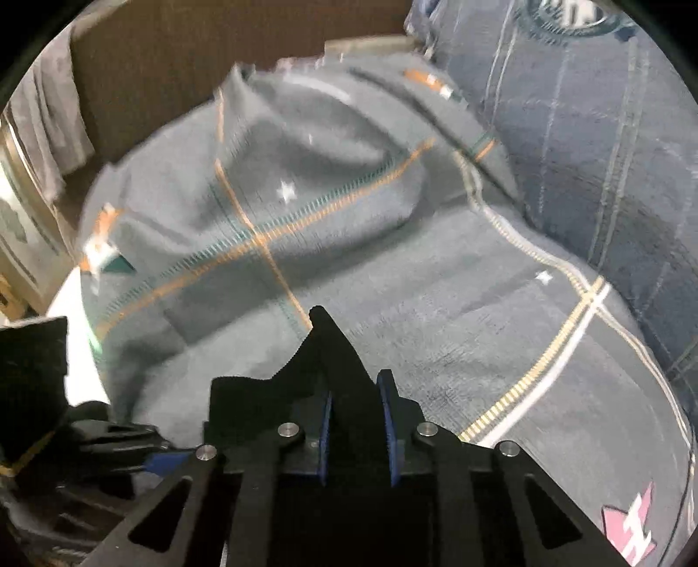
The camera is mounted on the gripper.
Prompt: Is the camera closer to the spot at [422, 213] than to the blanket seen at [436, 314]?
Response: no

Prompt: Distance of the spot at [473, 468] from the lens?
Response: It's 0.061 m away.

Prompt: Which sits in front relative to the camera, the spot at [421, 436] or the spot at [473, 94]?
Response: Should be the spot at [421, 436].

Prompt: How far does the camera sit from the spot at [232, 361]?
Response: Approximately 0.188 m.

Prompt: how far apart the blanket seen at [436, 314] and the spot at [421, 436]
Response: Around 0.120 m.

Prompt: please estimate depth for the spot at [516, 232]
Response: About 0.222 m.

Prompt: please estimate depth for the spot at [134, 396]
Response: The camera is 0.168 m from the spot at [134, 396].

